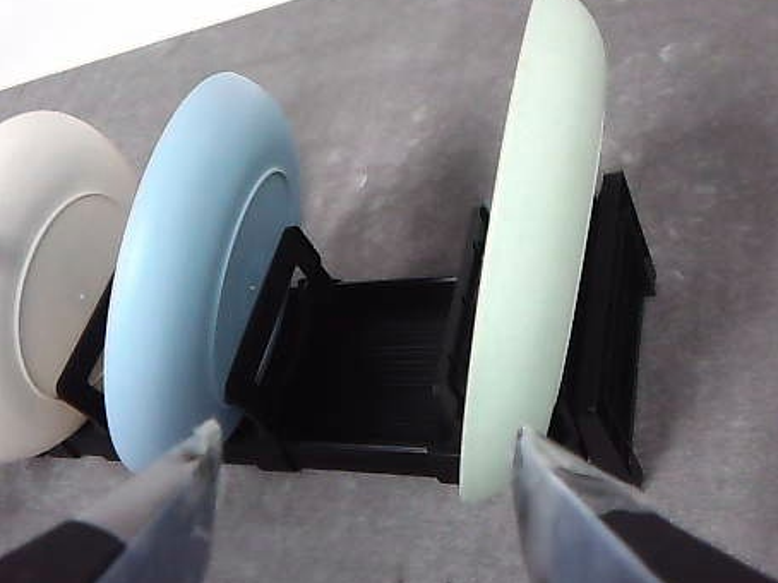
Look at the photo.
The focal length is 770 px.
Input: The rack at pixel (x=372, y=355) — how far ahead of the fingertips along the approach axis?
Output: About 0.280 m
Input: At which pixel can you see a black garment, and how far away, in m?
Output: Not found
